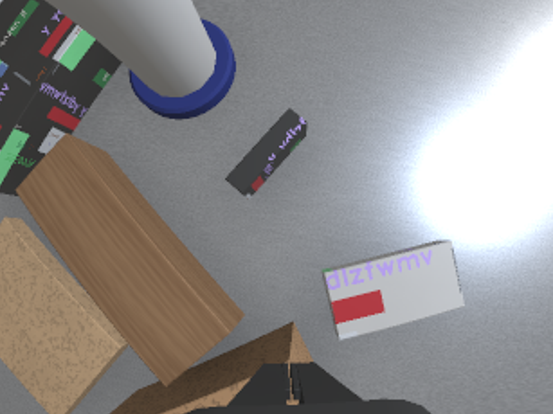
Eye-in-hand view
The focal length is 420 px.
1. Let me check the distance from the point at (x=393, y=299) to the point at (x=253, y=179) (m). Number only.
0.13
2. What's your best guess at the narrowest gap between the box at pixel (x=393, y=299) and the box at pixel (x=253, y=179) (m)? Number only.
0.08
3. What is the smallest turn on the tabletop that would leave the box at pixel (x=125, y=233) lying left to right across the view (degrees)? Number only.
48
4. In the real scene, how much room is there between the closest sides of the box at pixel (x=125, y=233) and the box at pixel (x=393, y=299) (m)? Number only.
0.07
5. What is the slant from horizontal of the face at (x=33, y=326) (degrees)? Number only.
0
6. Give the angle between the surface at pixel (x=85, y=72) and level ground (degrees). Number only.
90
